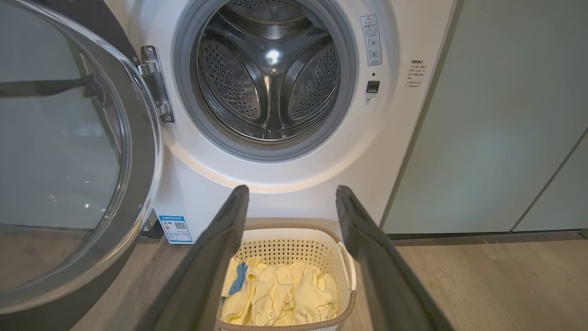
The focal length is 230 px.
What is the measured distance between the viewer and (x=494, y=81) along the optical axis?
1.313 feet

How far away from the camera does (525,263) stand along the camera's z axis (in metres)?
0.658

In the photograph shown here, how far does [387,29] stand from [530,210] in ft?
2.218

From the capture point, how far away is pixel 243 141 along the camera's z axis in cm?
50.0

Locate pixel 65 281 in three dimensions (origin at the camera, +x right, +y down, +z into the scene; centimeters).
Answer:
(-22.2, 11.7, 20.5)

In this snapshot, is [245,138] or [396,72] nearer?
[396,72]

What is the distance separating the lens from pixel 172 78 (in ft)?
1.328

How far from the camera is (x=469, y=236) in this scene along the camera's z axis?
2.300 ft

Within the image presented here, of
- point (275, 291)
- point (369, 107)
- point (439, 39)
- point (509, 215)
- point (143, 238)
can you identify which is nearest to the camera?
point (439, 39)

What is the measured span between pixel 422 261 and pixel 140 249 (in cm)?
86.0

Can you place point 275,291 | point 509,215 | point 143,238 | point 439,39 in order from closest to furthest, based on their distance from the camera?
point 439,39
point 275,291
point 509,215
point 143,238

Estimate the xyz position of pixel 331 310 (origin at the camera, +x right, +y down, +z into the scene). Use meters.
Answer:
(0.081, 0.315, 0.467)

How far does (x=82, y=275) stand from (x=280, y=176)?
1.242 ft

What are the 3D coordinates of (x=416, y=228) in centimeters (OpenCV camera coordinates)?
(34.8, 19.0, 62.6)

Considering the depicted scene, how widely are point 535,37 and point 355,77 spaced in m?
0.316

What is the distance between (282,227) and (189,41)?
1.470 ft

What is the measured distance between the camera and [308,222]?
0.605 metres

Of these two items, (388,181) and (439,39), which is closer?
(439,39)

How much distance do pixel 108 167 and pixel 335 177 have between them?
423 millimetres

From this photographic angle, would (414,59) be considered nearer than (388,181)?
Yes

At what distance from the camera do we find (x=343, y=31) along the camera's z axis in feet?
1.205

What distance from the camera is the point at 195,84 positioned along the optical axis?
423 millimetres

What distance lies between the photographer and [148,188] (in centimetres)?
31.3
